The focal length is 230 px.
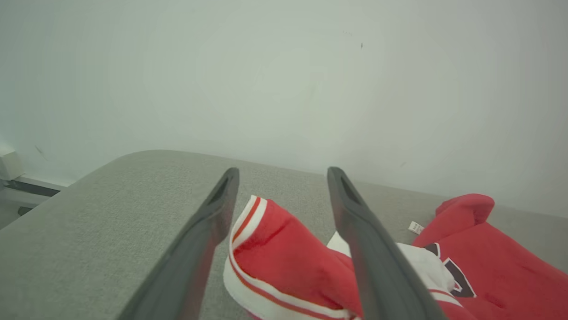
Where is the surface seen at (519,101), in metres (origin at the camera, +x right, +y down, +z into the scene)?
(0.550, -0.137, 0.502)

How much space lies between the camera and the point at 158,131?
0.587 metres

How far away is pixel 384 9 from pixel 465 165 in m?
0.430

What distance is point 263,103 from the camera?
1.779ft

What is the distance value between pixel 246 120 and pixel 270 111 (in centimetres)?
6.6

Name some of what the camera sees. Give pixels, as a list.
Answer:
- small white label (415,227)
- garment (280,251)

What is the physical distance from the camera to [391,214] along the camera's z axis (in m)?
0.340

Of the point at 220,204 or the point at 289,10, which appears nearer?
the point at 220,204

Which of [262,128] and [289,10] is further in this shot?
[262,128]

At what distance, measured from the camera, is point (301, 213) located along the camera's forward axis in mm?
305

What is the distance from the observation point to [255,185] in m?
0.354

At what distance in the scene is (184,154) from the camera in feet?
1.451

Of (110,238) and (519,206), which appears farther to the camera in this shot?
(519,206)

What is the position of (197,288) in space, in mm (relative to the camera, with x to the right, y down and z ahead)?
(-26, 38, 63)

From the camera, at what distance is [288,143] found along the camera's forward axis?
576 millimetres

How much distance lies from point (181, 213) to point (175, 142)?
38.0cm

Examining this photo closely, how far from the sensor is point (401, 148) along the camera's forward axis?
0.561m

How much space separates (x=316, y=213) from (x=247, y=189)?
0.363 ft
